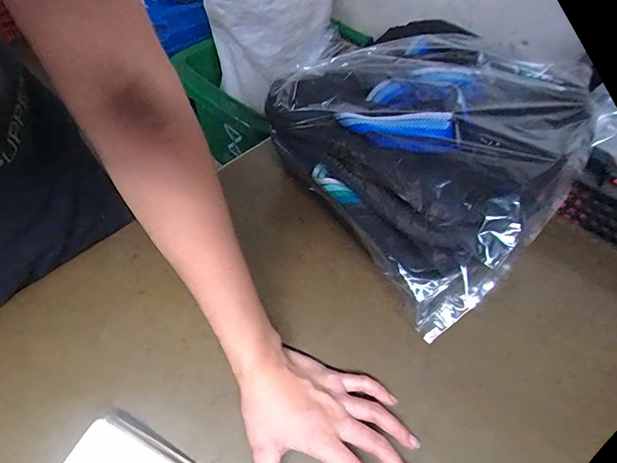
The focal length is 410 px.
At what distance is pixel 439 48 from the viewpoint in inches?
15.42

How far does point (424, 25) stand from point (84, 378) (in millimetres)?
822

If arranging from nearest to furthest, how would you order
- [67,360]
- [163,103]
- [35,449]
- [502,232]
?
[163,103] → [502,232] → [35,449] → [67,360]

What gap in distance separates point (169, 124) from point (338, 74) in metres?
0.210

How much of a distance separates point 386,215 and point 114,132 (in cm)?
22.4

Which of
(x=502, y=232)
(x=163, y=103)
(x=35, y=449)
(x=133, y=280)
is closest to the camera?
(x=163, y=103)

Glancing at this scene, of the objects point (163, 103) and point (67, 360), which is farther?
point (67, 360)

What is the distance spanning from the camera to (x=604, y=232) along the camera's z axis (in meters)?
0.502

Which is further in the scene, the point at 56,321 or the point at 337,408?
the point at 56,321

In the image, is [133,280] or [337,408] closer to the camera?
[337,408]

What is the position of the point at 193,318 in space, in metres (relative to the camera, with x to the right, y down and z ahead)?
(-0.110, 0.083, 0.390)

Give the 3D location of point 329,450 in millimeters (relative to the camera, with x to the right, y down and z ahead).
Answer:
(16, 163, 305)

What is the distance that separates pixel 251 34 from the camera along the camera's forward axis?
2.403ft

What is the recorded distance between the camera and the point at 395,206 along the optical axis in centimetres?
34.7

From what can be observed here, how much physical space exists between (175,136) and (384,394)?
0.264 metres

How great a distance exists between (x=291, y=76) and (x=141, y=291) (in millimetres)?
259

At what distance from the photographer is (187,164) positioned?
0.259 m

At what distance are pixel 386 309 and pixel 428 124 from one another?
181 millimetres

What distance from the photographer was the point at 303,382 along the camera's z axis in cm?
33.1

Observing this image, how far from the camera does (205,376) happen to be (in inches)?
14.09

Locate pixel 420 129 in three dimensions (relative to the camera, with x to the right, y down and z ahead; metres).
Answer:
(0.088, -0.080, 0.320)

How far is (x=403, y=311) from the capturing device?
1.295ft

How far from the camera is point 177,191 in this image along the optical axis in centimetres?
26.5
